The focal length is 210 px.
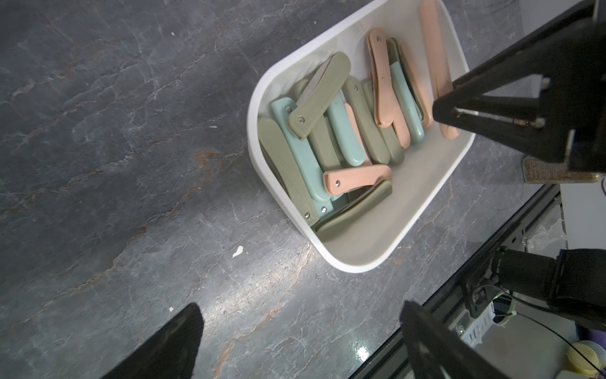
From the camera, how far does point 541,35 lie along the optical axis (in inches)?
5.11

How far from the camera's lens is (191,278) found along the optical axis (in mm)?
176

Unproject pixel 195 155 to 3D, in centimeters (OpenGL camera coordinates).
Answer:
(-8.7, 2.8, -17.7)

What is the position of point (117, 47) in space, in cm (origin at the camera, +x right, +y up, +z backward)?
(-13.4, 9.9, -15.4)

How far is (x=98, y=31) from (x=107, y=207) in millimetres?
117

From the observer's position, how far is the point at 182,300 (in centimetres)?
17.4

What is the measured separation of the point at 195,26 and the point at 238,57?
38 mm

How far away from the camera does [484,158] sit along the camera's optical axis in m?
0.360

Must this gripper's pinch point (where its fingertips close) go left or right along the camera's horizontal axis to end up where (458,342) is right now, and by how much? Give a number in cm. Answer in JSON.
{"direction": "right", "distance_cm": 5.1}

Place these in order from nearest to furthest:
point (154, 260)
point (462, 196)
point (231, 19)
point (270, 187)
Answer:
point (270, 187) < point (154, 260) < point (231, 19) < point (462, 196)

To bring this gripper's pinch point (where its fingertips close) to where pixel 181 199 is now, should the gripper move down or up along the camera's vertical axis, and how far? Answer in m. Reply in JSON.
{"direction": "up", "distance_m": 0.045}

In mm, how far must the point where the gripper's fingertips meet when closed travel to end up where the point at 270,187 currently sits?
73

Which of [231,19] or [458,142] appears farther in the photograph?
[458,142]

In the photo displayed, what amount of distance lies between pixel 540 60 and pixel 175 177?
0.788 ft

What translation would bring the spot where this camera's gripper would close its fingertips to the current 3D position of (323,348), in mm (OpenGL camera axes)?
(25, -109, -135)

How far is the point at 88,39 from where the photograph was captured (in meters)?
0.148

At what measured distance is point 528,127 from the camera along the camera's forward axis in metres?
0.131

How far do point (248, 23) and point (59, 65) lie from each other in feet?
0.462

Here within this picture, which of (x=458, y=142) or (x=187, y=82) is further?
(x=458, y=142)

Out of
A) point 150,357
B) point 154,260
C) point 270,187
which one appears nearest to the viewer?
point 150,357

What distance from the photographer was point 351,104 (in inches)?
9.02

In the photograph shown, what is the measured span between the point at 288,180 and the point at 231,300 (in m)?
0.112

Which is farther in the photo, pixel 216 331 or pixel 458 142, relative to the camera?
pixel 458 142

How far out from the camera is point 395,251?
27.5 centimetres

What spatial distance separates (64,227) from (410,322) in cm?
21.6

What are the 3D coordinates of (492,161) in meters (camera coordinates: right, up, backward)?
(0.337, 0.050, -0.371)

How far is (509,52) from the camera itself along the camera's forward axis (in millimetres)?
142
